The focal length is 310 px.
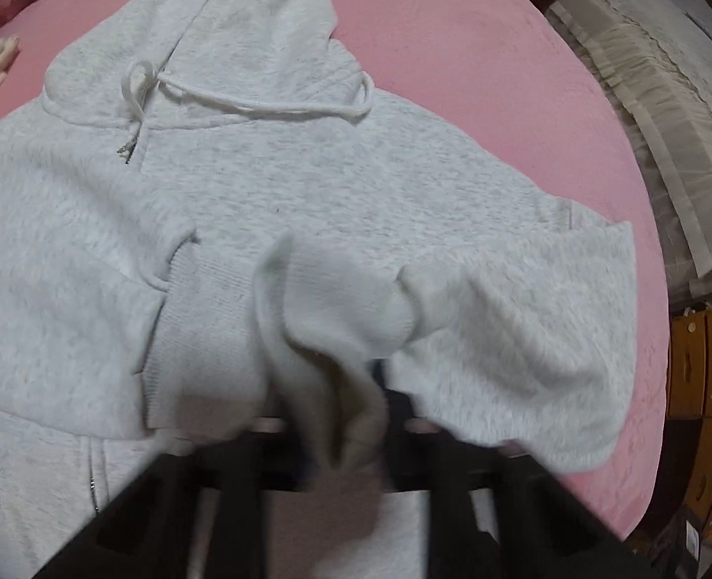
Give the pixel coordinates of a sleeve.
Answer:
(346, 308)

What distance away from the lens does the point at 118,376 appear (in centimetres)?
11.4

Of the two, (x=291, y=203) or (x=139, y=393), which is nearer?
(x=139, y=393)

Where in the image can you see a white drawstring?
(256, 104)

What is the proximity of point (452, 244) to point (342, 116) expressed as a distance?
11.2 cm

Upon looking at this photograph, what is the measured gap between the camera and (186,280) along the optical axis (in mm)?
137

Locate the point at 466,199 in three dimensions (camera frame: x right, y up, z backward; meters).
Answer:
(0.077, 0.063, -0.197)

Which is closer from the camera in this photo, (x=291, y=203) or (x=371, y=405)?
(x=371, y=405)

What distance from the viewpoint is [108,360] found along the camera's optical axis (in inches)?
4.50

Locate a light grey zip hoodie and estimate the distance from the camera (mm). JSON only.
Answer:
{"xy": [267, 179], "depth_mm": 161}

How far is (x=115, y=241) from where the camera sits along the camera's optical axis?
0.130m

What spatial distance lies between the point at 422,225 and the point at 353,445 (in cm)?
13.2

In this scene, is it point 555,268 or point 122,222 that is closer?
point 122,222

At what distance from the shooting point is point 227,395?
0.396 ft

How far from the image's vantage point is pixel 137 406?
11.5 centimetres

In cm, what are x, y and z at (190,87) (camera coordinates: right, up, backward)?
(-10.7, 13.2, -14.4)

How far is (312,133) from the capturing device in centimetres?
17.3

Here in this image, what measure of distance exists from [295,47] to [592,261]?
0.937ft

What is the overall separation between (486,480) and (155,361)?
147 millimetres

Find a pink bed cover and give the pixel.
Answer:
(455, 71)

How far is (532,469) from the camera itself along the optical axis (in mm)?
61
